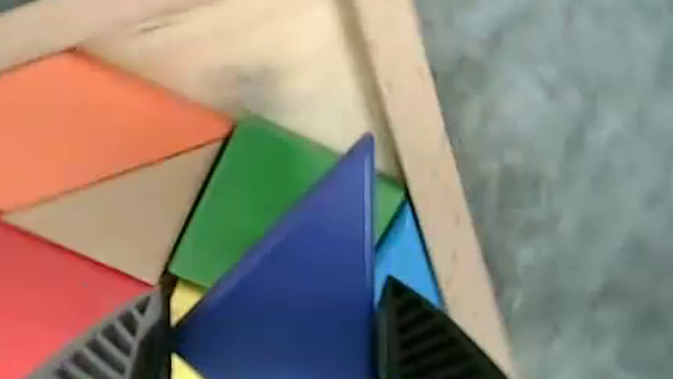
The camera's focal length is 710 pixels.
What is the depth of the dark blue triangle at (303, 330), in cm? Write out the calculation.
Real size ≈ 3.1 cm
Endpoints: (176, 330), (373, 330)
Size in pixels = 373 − 176 = 197 px
Depth = focal length × real size / size in pixels = 710 × 3.1 / 197 = 11.2 cm
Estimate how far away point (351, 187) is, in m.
0.105
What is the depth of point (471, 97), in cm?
13.2
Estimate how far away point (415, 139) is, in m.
0.129
